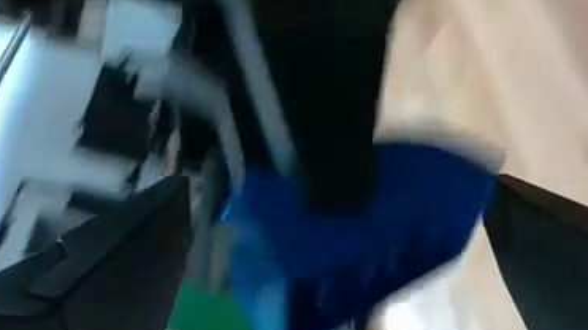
Could you tell me how far to the left or right the blue block near (317, 265) is from the fingers? [centimeters] Format: JSON Use signs: + is left.
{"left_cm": 0.5}
If I'm looking through this camera, how far away is the blue block near (317, 265)? [centimeters] Format: JSON
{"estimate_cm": 8.5}
